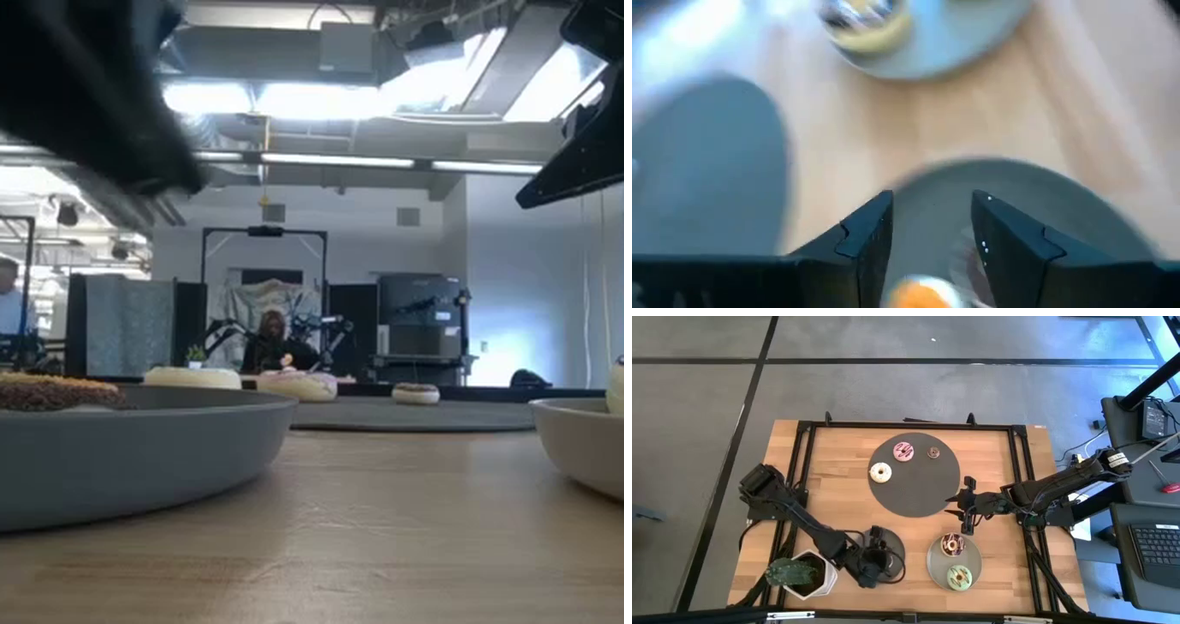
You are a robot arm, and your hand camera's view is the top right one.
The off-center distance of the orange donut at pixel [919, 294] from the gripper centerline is 4 mm to the left.
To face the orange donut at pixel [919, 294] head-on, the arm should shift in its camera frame down.
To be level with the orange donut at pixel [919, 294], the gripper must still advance 34 mm.
